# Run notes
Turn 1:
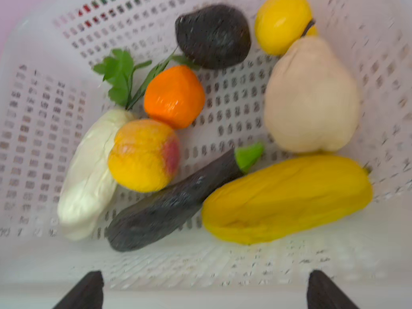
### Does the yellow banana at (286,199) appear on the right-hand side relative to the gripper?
yes

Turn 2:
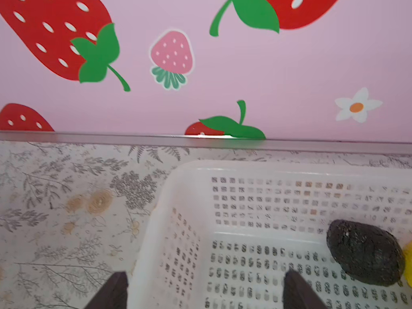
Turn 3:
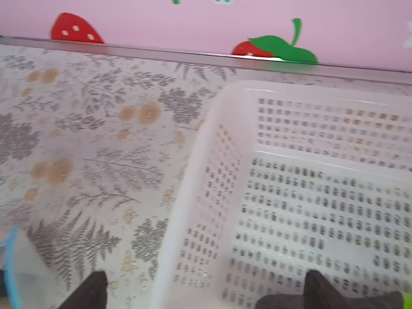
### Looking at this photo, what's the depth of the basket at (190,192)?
27.2 centimeters or so.

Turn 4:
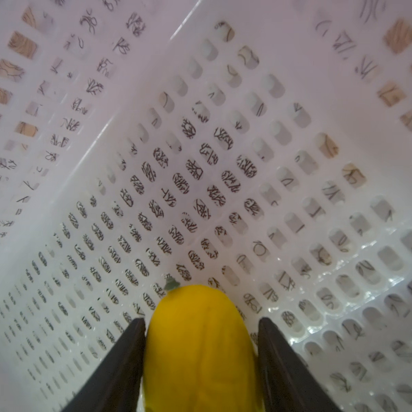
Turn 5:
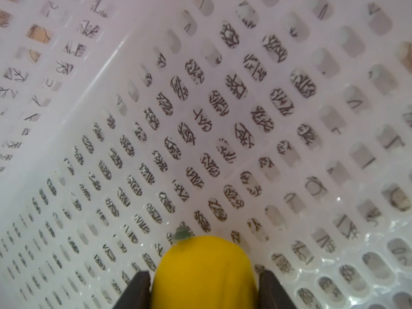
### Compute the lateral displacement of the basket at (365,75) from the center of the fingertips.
5.6 centimeters to the right, approximately.

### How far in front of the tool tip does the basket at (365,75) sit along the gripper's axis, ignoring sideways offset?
2.8 centimeters more.

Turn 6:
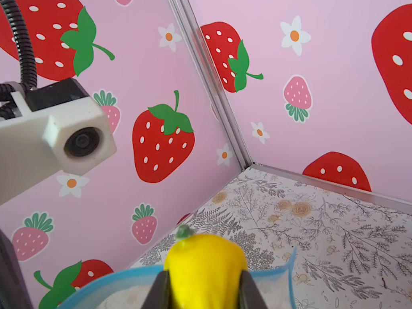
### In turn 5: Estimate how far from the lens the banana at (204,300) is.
Its depth is about 8.3 centimeters.

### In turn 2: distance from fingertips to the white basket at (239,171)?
About 21.3 centimeters.

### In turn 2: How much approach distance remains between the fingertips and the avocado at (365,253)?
Approximately 12.6 centimeters.

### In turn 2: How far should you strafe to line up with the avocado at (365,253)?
Looks like 16.3 centimeters to the right.

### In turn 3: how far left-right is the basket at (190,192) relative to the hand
Should be 1.2 centimeters to the left.

